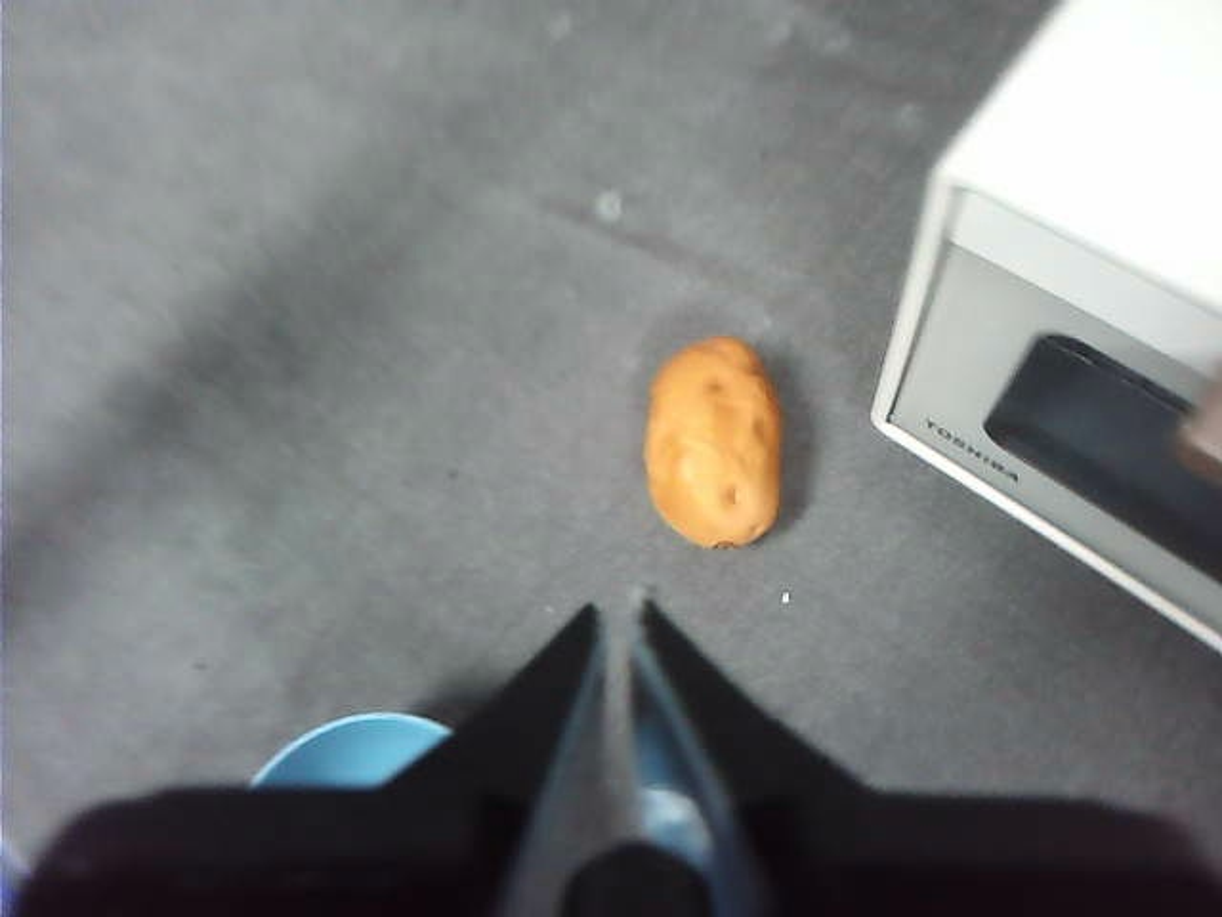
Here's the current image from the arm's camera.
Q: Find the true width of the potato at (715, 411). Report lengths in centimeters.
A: 5.6 cm
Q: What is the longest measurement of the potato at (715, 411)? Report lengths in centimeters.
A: 8.9 cm
